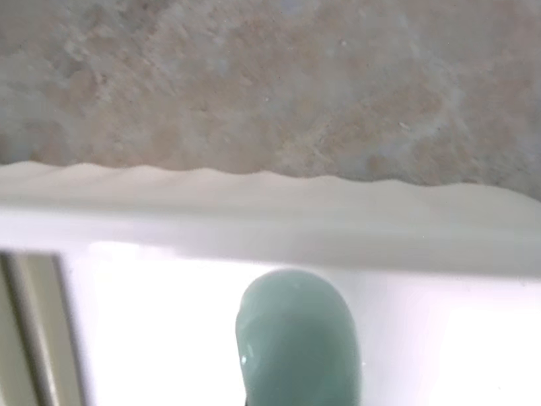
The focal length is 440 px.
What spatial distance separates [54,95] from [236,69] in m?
0.048

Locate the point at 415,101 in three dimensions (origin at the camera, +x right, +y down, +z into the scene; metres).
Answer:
(0.037, -0.024, 0.109)

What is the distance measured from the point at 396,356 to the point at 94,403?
9.5 centimetres

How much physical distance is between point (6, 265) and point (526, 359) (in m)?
0.144

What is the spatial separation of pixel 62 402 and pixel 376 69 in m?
0.122

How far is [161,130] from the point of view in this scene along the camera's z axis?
11.7 centimetres

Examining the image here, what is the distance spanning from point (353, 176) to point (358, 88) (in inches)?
0.83

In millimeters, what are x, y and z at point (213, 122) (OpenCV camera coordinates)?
(-14, -19, 116)

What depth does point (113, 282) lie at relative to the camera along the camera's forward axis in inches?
5.08

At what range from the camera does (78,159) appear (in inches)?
4.81

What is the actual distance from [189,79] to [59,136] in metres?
0.039

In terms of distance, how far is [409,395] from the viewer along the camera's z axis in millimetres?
133

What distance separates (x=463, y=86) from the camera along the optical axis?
0.107 m

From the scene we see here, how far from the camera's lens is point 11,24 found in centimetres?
11.3

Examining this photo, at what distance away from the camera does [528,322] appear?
4.80 inches

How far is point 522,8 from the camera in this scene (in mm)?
100

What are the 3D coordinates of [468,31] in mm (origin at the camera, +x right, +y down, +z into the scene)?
(47, -38, 103)

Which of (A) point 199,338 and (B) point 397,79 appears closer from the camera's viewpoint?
(B) point 397,79

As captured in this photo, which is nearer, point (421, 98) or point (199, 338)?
point (421, 98)

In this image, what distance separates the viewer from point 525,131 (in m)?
0.109
